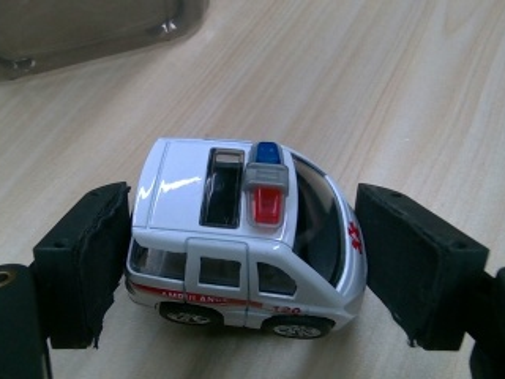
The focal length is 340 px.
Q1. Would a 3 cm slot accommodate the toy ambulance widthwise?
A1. no

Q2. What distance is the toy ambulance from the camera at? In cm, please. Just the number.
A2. 7.5

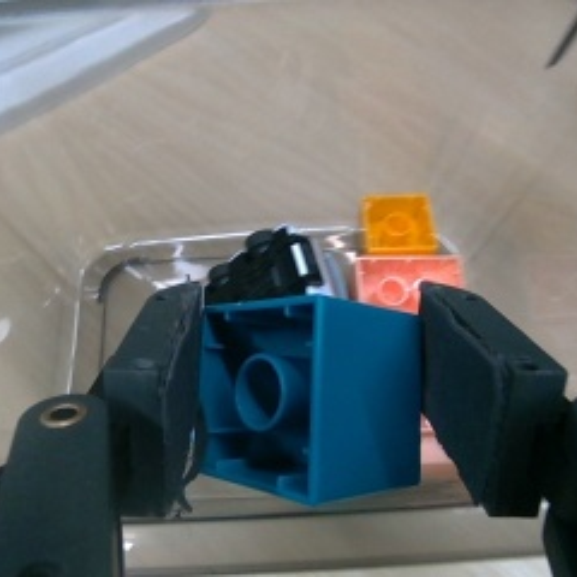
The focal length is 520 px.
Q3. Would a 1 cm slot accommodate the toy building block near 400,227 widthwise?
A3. no

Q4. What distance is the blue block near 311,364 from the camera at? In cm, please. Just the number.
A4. 9.0

